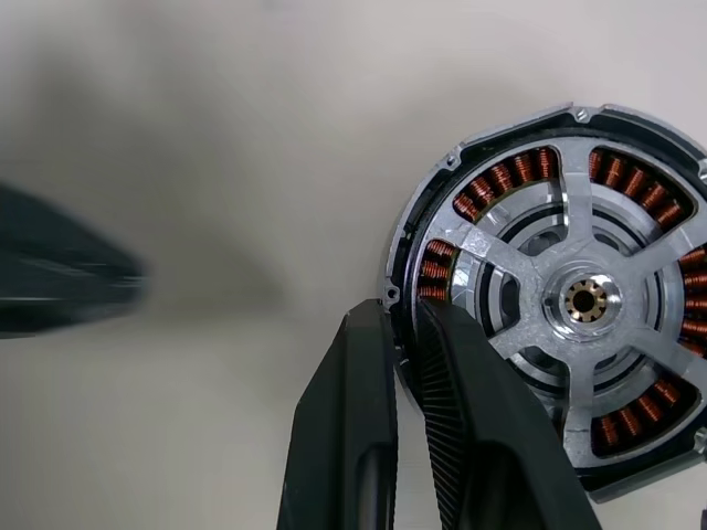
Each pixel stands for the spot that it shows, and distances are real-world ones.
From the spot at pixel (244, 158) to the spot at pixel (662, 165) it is 4.1 in.
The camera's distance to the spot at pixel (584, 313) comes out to 3.5 in.
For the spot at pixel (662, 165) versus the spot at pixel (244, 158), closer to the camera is the spot at pixel (662, 165).
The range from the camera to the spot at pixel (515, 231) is 3.8 in.
